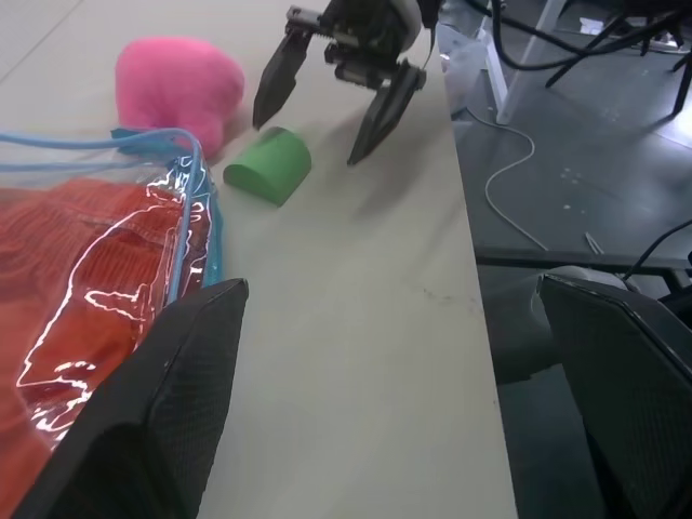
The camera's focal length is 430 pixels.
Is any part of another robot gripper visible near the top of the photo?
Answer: Yes, a dark two-fingered gripper reaches in at the top.
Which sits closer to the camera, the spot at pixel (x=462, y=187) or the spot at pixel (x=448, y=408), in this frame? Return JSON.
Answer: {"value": "spot at pixel (x=448, y=408)"}
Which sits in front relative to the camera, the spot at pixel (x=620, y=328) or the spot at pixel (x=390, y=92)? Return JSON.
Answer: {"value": "spot at pixel (x=620, y=328)"}
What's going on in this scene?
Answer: Two robot grippers are at a pale table, one seen from its own wrist camera and the other reaching in from the top. On the table are a rounded pink object, a green half-cylinder block and a clear bag with blue trim that has red-orange fabric inside. Beyond the table edge there is a grey floor with cables and some furniture legs.
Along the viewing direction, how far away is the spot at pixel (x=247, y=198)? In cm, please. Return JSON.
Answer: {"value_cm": 30.2}
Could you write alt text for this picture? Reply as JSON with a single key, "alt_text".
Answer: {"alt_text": "Robot wrist view of a pale tabletop with a pink plush-looking object, a green half-cylinder block and a clear bag with blue trim holding red-orange fabric, as another gripper reaches in."}
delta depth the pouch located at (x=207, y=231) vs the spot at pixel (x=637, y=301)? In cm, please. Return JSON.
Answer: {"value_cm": 18.0}
